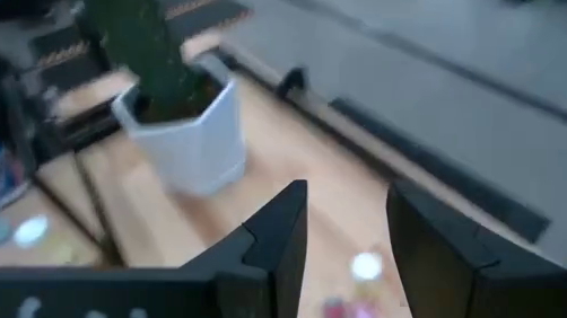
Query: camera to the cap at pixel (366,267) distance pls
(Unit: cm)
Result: 34.8 centimeters.
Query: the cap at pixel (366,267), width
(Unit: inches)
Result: 1.2 inches.
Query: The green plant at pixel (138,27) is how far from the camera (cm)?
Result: 34.9 centimeters.
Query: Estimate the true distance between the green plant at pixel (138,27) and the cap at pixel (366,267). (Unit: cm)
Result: 31.8 centimeters.
